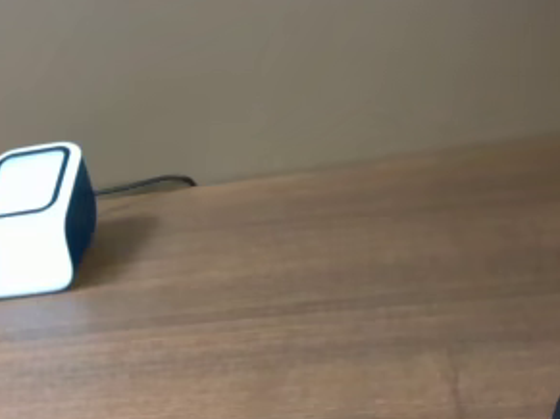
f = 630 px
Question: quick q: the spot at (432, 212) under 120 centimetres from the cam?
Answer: Yep

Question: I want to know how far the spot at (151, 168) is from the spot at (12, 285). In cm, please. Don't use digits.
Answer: Nineteen centimetres

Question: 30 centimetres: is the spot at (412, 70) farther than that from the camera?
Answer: Yep

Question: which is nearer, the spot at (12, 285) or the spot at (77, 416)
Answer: The spot at (77, 416)

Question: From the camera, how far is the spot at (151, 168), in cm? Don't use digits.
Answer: Sixty-three centimetres

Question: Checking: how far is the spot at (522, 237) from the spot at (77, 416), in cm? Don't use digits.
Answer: Thirty-three centimetres

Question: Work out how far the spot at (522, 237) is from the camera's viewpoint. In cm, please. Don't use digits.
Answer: Forty-six centimetres

